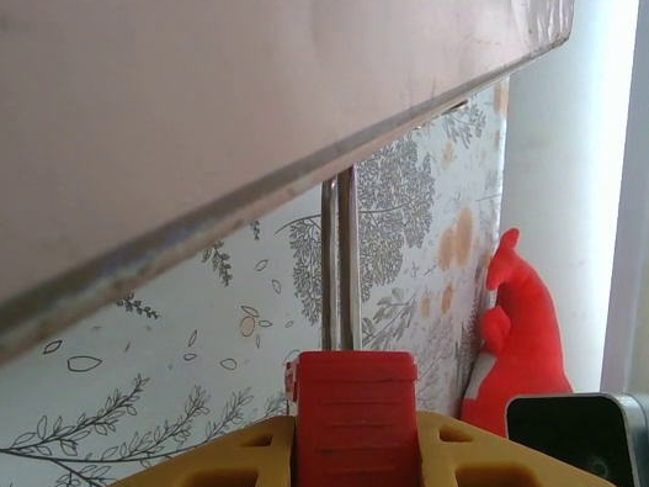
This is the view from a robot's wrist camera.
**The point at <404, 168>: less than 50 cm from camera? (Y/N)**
Y.

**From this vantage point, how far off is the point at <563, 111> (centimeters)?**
51.9 cm.

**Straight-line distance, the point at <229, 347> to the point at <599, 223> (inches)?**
19.2 in.

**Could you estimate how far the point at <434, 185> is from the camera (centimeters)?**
31.1 cm.

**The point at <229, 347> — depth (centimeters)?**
16.1 cm.

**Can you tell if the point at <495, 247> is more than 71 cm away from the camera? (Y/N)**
N.

